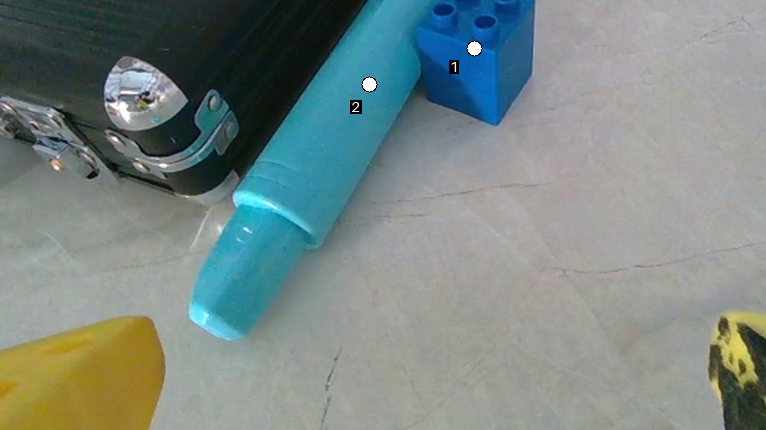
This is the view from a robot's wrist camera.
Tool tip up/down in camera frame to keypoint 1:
up
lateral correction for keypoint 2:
left
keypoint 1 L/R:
right
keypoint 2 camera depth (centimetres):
19
